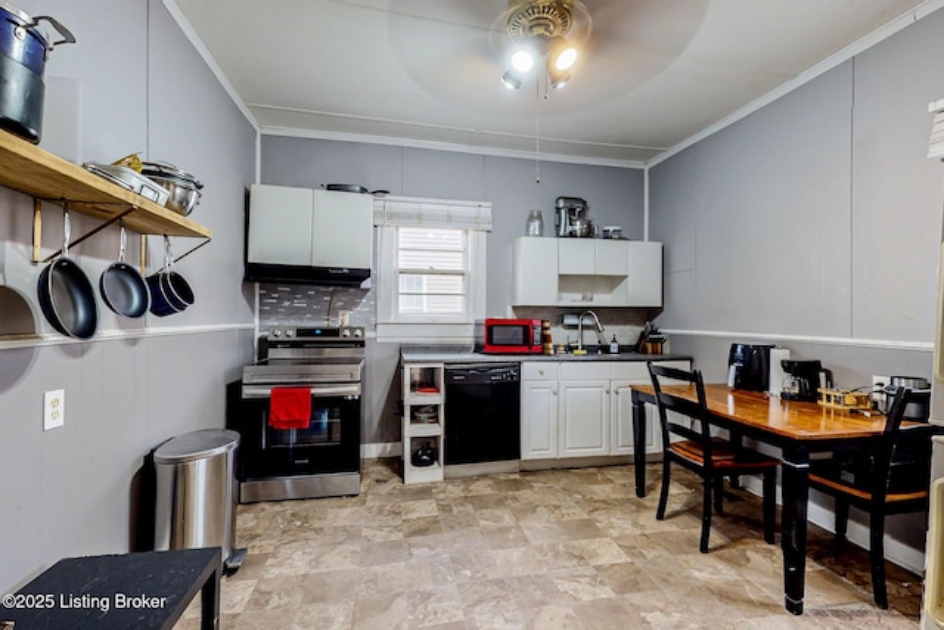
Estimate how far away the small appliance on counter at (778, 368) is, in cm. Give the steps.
Endpoints: (781, 347), (773, 395)
Physical size: about 31.3 cm
Apparent size = sqrt((781 - 773)^2 + (395 - 347)^2) = 49 px
Focal length: about 410 px
Depth = focal length * physical size / apparent size = 410 * 31.3 / 49 = 261.9 cm
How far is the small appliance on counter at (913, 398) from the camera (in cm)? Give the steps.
Endpoints: (885, 395), (931, 395)
Physical size: about 22.3 cm
Apparent size = 931 - 885 = 46 px
Depth = focal length * physical size / apparent size = 410 * 22.3 / 46 = 198.8 cm
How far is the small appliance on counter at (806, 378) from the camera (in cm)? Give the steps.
Endpoints: (783, 381), (833, 381)
Physical size: about 30.5 cm
Apparent size = 833 - 783 = 50 px
Depth = focal length * physical size / apparent size = 410 * 30.5 / 50 = 250.1 cm
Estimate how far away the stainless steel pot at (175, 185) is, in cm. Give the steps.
Endpoints: (141, 172), (200, 200)
Physical size: about 27.8 cm
Apparent size = sqrt((200 - 141)^2 + (200 - 172)^2) = 65 px
Depth = focal length * physical size / apparent size = 410 * 27.8 / 65 = 175.4 cm
